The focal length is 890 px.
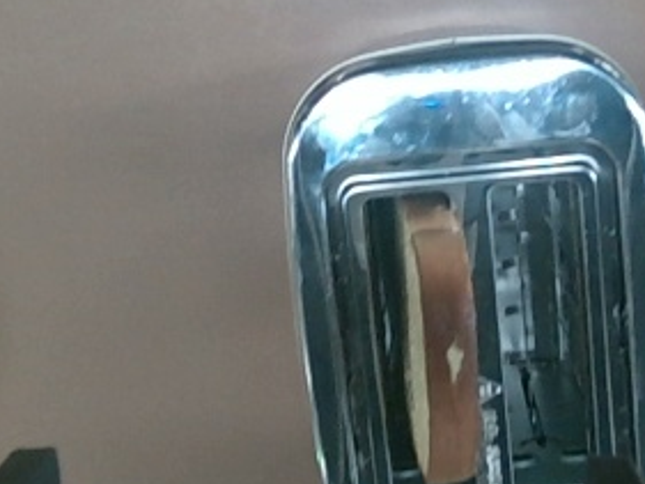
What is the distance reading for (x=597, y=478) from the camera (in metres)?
0.153

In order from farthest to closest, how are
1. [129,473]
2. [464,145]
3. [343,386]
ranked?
[129,473]
[343,386]
[464,145]

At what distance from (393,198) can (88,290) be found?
282 mm

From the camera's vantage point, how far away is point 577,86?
34.2 cm

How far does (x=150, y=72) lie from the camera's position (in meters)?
0.543

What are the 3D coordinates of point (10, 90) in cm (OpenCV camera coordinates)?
(-19.2, -9.4, 55.6)

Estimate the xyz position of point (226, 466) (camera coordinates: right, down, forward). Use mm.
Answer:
(-61, 144, 600)

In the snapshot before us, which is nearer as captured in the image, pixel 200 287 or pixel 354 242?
pixel 354 242

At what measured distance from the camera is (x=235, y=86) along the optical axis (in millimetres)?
539

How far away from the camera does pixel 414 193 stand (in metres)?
0.362

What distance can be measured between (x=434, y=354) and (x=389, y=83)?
10.8cm

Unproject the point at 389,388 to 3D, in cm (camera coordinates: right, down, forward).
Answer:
(2.9, 6.2, 38.6)

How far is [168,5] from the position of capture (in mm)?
531

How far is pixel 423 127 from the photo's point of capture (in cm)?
35.2

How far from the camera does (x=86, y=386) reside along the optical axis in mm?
598

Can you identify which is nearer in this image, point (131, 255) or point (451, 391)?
point (451, 391)

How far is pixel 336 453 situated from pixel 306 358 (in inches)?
1.70

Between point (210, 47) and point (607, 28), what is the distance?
0.238 meters

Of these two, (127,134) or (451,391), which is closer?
(451,391)

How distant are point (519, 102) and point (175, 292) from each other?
0.981 ft

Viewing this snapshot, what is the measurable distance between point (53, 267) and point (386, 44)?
25.3 cm

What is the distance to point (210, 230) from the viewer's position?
0.563 m

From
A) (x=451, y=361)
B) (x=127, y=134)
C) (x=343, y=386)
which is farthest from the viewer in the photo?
(x=127, y=134)
